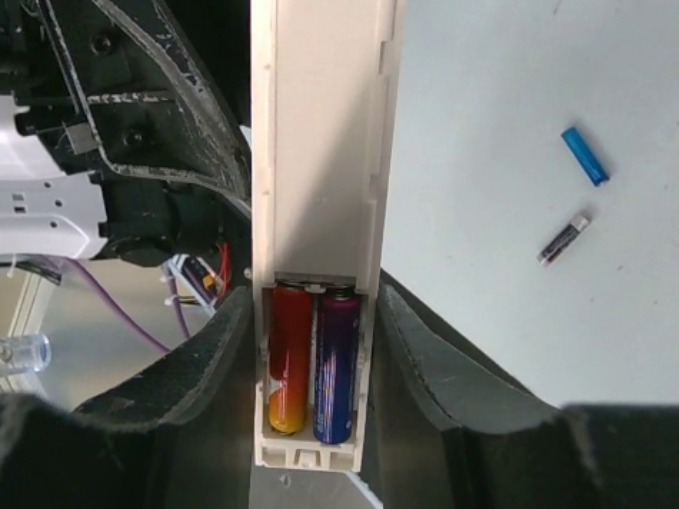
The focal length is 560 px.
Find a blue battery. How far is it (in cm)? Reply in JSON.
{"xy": [573, 137], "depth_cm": 37.4}
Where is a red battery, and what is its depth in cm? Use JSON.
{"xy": [290, 305], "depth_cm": 13.1}
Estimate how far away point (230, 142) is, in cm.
13.5
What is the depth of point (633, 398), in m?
0.355
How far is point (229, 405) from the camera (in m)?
0.097
